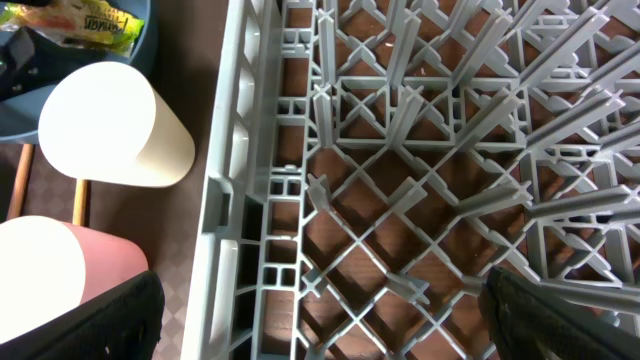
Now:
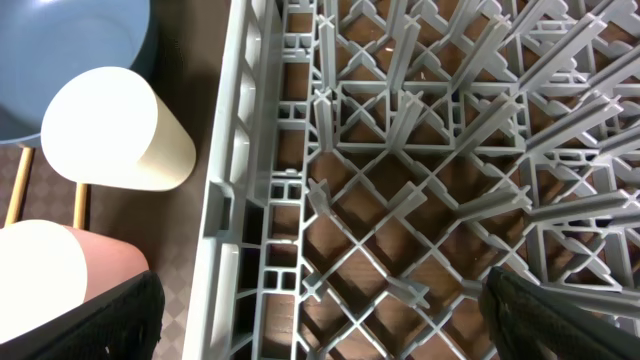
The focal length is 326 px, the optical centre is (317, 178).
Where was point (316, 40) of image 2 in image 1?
[315, 35]
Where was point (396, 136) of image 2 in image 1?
[396, 132]
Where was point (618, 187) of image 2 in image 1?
[619, 183]
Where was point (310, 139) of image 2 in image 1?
[310, 135]
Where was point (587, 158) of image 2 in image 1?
[588, 154]
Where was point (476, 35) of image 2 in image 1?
[477, 30]
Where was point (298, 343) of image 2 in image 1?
[298, 339]
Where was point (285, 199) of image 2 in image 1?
[284, 195]
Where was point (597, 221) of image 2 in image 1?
[598, 217]
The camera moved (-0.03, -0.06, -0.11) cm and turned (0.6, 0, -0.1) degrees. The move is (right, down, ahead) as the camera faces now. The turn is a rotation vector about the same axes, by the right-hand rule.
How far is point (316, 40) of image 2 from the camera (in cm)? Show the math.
Same point in image 1: (315, 35)
Lens distortion: small
Corrected for the turn = (315, 35) rotated by (-0.6, 0, 0.1) degrees = (315, 39)
Parallax in x = 315 - 316 = -1 px, too small to triangulate
Depth: about 28.4 cm
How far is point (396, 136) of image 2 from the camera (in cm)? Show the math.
Same point in image 1: (396, 132)
Lens distortion: small
Corrected for the turn = (396, 132) rotated by (-0.6, 0, 0.1) degrees = (396, 136)
Parallax in x = 396 - 396 = 0 px, too small to triangulate
Depth: about 22.7 cm
